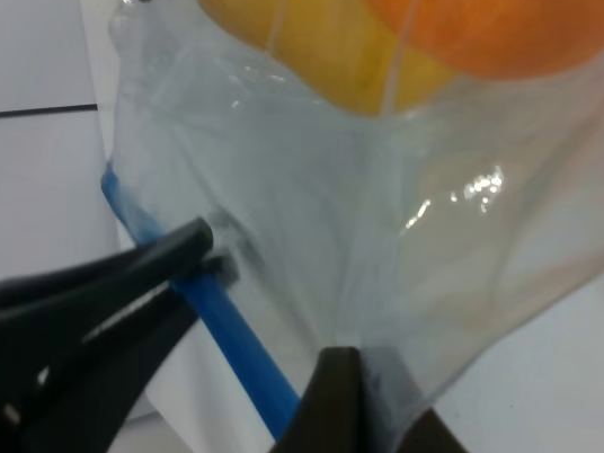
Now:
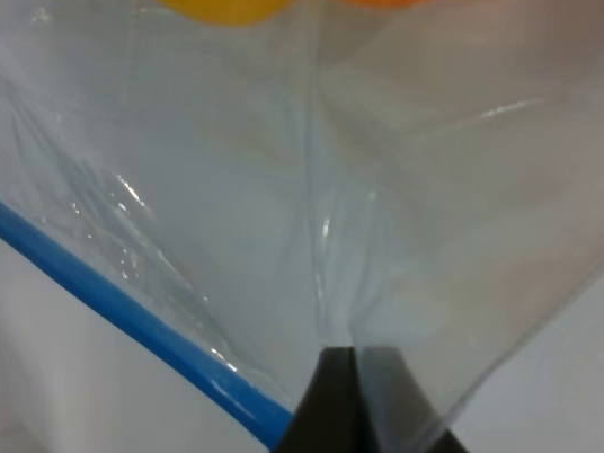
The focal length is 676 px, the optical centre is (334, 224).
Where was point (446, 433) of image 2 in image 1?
on the gripper
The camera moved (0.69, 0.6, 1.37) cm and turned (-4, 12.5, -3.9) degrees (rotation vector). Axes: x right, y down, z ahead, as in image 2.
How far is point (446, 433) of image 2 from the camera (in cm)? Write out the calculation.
In image 1: it moves with the camera, so can't triangulate
Depth ~ 8.8 cm
